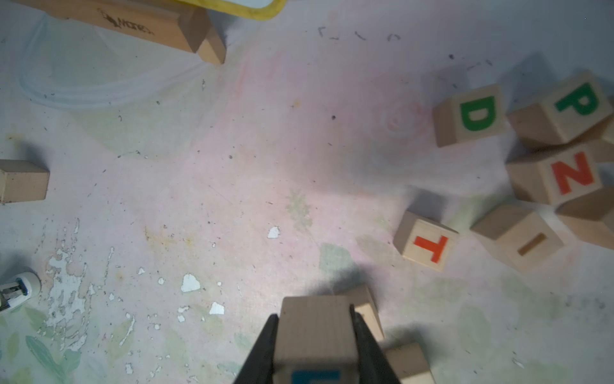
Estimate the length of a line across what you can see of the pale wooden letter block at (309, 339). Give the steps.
Physical span ≈ 2.8 cm
Opposite edges: (275, 339), (355, 339)
Apparent span = 355 - 275 = 80 px
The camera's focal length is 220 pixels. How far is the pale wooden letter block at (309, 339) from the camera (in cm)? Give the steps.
Distance = focal length × physical span / apparent span = 220 × 2.8 / 80 = 7.7 cm
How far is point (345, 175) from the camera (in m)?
0.18
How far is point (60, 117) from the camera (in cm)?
21.4
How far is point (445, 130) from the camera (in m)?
0.15
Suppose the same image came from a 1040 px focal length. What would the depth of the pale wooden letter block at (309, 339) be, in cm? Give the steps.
Distance = focal length × physical span / apparent span = 1040 × 2.8 / 80 = 36.4 cm
